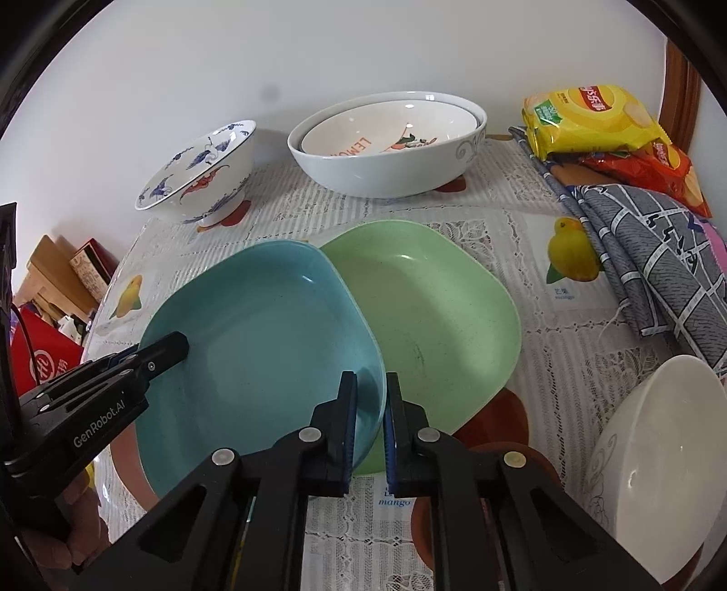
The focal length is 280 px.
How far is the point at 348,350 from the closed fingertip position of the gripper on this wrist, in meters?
0.021

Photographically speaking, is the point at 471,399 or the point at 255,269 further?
the point at 255,269

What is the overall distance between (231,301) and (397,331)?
10.8 centimetres

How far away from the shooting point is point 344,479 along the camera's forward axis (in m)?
0.063

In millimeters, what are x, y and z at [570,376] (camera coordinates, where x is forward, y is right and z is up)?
(137, 124, -41)

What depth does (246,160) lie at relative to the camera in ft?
0.838

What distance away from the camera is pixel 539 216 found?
8.03 inches

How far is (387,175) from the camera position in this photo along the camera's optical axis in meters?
0.194

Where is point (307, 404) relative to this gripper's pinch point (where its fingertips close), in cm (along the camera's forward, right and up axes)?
(0.1, -3.2, -1.0)

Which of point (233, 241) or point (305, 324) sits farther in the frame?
point (233, 241)

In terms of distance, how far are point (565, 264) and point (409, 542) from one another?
0.709 ft

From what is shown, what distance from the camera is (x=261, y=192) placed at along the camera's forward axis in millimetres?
311

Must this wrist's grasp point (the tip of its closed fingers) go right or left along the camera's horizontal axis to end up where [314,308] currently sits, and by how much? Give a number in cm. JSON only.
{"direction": "left", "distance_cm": 3.1}

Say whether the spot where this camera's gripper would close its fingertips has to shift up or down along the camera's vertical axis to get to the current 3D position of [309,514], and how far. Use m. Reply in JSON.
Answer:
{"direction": "down", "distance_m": 0.079}

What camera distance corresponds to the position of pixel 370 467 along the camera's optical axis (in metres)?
0.108

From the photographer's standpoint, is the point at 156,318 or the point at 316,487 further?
the point at 156,318

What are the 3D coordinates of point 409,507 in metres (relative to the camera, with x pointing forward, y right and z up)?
(0.121, 0.021, -0.104)

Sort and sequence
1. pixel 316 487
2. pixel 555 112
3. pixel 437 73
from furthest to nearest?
pixel 437 73, pixel 555 112, pixel 316 487

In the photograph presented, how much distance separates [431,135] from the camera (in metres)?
0.272

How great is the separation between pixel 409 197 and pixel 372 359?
0.605ft

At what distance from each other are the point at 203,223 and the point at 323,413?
319 mm

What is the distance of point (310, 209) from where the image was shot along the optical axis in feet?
0.865

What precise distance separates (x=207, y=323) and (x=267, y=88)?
327 mm

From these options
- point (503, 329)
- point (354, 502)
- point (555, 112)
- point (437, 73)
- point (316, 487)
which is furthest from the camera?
point (437, 73)

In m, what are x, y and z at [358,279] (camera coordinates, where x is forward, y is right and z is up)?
(0.196, -0.007, 0.021)

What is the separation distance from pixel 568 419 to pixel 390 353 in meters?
0.118

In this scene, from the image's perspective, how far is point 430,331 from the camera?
0.565 ft
